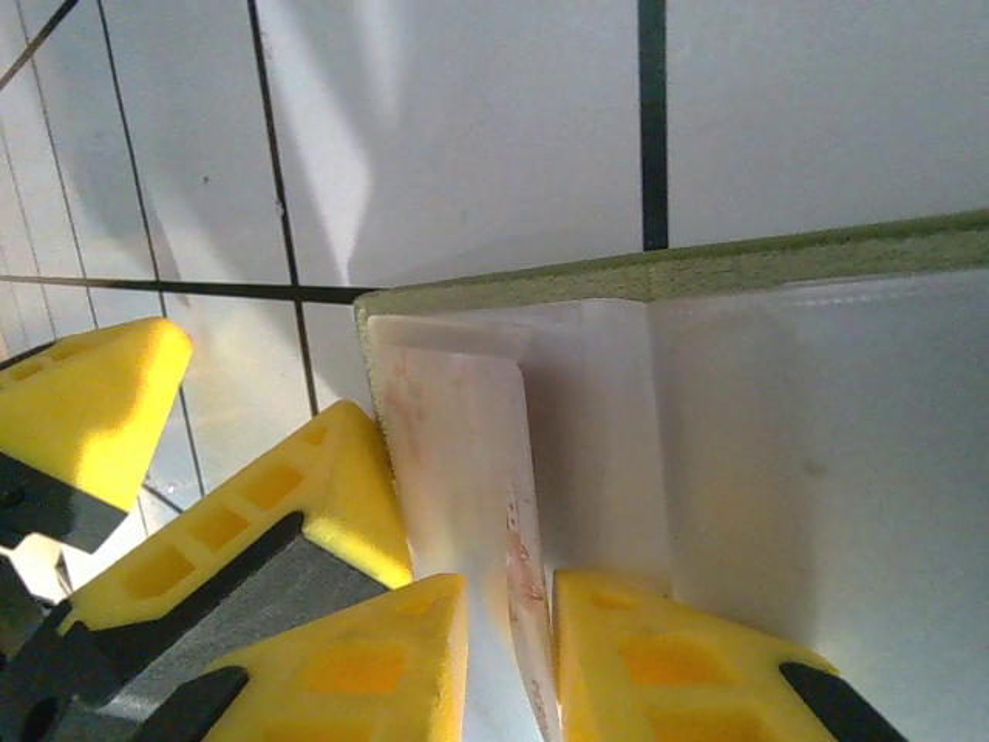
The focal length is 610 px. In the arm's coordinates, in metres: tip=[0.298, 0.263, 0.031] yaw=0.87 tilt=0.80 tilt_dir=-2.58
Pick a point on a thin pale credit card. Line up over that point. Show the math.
Thin pale credit card: at (524, 565)
Where the gripper would land: (535, 585)
Error right in the image ≈ -0.003 m
Error up in the image ≈ 0.003 m
Image right, in the arm's axes = (cos(yaw), sin(yaw)) = (cos(0.87), sin(0.87)) = (0.645, 0.764)
Image up, in the arm's axes = (-sin(yaw), cos(yaw)) = (-0.764, 0.645)
Move = error right × image right + error up × image up = -0.003 × (0.645, 0.764) + 0.003 × (-0.764, 0.645) = (-0.004, 0.000) m
New position = tip + move = (0.298, 0.263) + (-0.004, 0.000) = (0.294, 0.263) m
Length of the move = √((-0.004)² + 0.000²) = 0.004 m
Lined up to begin with (within 0.02 m)? 0.004 < 0.02, so yes
